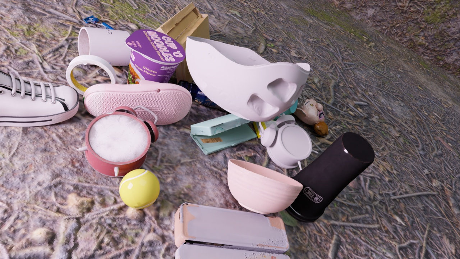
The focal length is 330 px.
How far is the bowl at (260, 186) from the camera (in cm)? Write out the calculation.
Edge pixels: (227, 163), (301, 190)
True size across the line of sight ≈ 15.4 cm
Size in pixels = √((301 − 227)² + (190 − 163)²) = 79 px
Distance from the camera = focal length × true size ÷ size in pixels = 330 × 15.4 ÷ 79 = 64.3 cm
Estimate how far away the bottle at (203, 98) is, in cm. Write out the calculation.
Edge pixels: (178, 82), (225, 110)
True size across the line of sight ≈ 13.8 cm
Size in pixels = √((225 − 178)² + (110 − 82)²) = 55 px
Distance from the camera = focal length × true size ÷ size in pixels = 330 × 13.8 ÷ 55 = 82.8 cm
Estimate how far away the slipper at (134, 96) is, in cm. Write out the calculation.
Edge pixels: (83, 94), (191, 107)
True size across the line of sight ≈ 22.3 cm
Size in pixels = √((191 − 83)² + (107 − 94)²) = 109 px
Distance from the camera = focal length × true size ÷ size in pixels = 330 × 22.3 ÷ 109 = 67.5 cm
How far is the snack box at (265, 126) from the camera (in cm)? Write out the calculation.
Edge pixels: (252, 123), (294, 121)
True size across the line of sight ≈ 11.2 cm
Size in pixels = √((294 − 252)² + (123 − 121)²) = 42 px
Distance from the camera = focal length × true size ÷ size in pixels = 330 × 11.2 ÷ 42 = 88.0 cm
